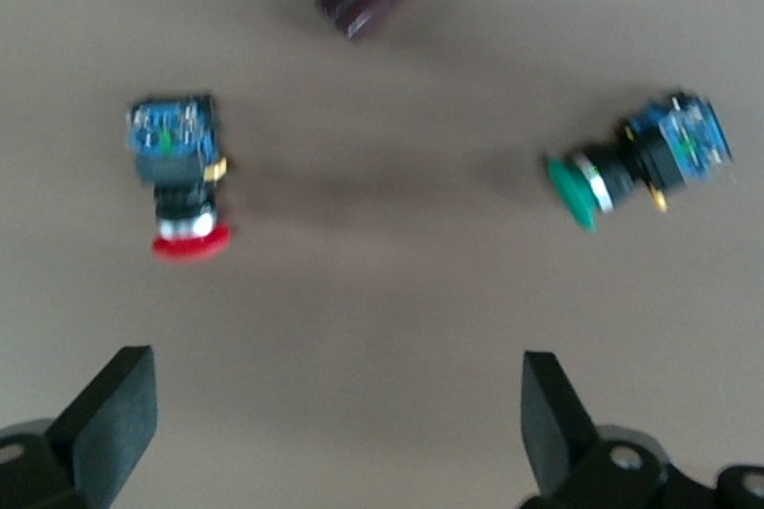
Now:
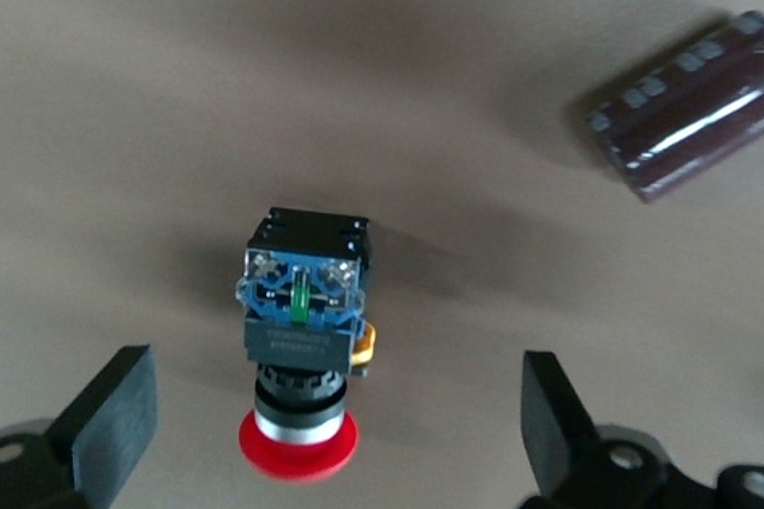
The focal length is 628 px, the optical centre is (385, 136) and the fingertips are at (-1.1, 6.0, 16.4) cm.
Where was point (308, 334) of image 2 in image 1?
[173, 159]
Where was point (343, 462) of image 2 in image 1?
[218, 245]
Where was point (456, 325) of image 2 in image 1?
[281, 151]
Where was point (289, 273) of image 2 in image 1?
[155, 122]
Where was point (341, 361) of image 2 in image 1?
[197, 172]
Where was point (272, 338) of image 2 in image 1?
[152, 166]
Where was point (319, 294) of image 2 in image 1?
[175, 132]
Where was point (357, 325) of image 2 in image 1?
[201, 146]
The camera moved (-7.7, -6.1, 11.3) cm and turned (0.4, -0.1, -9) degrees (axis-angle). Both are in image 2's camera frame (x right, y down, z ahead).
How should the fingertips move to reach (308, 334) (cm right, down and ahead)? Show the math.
Match in image 1: (173, 159)
Lens distortion: small
Corrected for the turn = (173, 159) rotated by (-0.4, 0.1, 9) degrees = (173, 130)
Shift in y = 130 - 334 = -204 px
Pixels from centre = 130 - 136 = -6 px
Depth = (focal length * move down - pixels from centre * move ahead) / shift = (628 * (-6.1) - (-6) * 11.3) / (-204) = (-3830.8 - (-67.8)) / (-204) = -3763 / (-204) = 18.4 cm
Right of the camera = (x - centre x) * depth / focal length = (308 - 385) * 18.4 / 628 = -2.3 cm
Down from the camera = (y - centre y) * depth / focal length = (334 - 136) * 18.4 / 628 = 5.8 cm
Offset = (right, down, depth) - fingertips = (-2.3, 5.8, 18.4) - (-1.1, 6.0, 16.4) = (-1.2, -0.2, 2.0) cm
If I closed now, would that point be between the fingertips? no
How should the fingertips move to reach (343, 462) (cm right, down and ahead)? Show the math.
Match in image 1: (218, 245)
Lens distortion: small
Corrected for the turn = (218, 245) rotated by (-0.4, 0.1, 9) degrees = (204, 222)
Shift in y = 222 - 462 = -240 px
Pixels from centre = 222 - 136 = 86 px
Depth = (focal length * move down - pixels from centre * move ahead) / shift = (628 * (-6.1) - 86 * 11.3) / (-240) = (-3830.8 - 971.8) / (-240) = -4802.6 / (-240) = 20.0 cm
Right of the camera = (x - centre x) * depth / focal length = (343 - 385) * 20.0 / 628 = -1.3 cm
Down from the camera = (y - centre y) * depth / focal length = (462 - 136) * 20.0 / 628 = 10.4 cm
Offset = (right, down, depth) - fingertips = (-1.3, 10.4, 20.0) - (-1.1, 6.0, 16.4) = (-0.2, 4.4, 3.6) cm
If I closed now, would that point be between the fingertips? no
